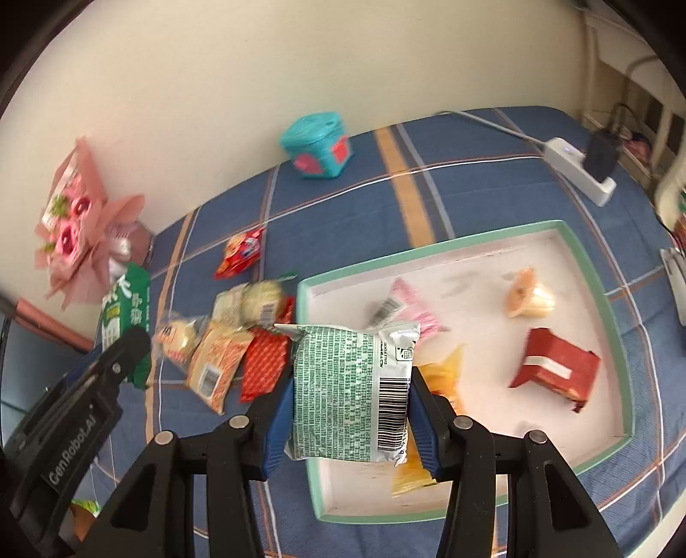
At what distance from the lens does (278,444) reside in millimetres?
79

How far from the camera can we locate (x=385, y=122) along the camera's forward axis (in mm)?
387

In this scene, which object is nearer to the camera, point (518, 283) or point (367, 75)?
point (518, 283)

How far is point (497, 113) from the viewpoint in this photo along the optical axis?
1.081 ft

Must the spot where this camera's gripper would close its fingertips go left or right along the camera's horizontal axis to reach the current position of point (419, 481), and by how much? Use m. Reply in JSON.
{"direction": "right", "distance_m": 0.053}

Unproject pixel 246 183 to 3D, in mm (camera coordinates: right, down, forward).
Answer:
(-198, -234, 451)

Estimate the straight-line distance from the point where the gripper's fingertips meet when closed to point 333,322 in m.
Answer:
0.140

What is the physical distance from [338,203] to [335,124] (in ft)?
0.392

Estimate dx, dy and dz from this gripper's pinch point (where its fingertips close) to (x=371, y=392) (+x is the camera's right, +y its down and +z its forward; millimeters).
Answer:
(8, 0, -25)

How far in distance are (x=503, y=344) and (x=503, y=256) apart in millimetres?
92

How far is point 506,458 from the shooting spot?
0.061 meters

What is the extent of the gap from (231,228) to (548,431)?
0.496 meters

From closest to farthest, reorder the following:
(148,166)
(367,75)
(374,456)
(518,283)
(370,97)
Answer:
1. (374,456)
2. (518,283)
3. (367,75)
4. (370,97)
5. (148,166)

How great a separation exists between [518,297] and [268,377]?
0.821ft

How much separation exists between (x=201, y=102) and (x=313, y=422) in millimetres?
499

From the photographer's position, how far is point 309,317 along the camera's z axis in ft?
0.868

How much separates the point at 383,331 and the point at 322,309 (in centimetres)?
16.9

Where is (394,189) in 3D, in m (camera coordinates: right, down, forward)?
(0.059, -0.144, 0.312)

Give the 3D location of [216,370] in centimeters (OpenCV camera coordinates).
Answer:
(-14.5, 7.5, 25.9)

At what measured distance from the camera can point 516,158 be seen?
0.278 m

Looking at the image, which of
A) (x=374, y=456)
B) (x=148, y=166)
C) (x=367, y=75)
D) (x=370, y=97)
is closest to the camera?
(x=374, y=456)

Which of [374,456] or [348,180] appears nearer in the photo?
[374,456]

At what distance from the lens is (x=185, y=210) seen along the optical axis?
491mm

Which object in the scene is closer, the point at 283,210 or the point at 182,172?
the point at 283,210

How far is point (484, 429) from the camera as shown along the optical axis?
0.230ft

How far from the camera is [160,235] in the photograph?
0.521 m

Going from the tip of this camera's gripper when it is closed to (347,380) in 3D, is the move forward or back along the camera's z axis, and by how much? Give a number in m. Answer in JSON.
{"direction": "back", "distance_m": 0.023}
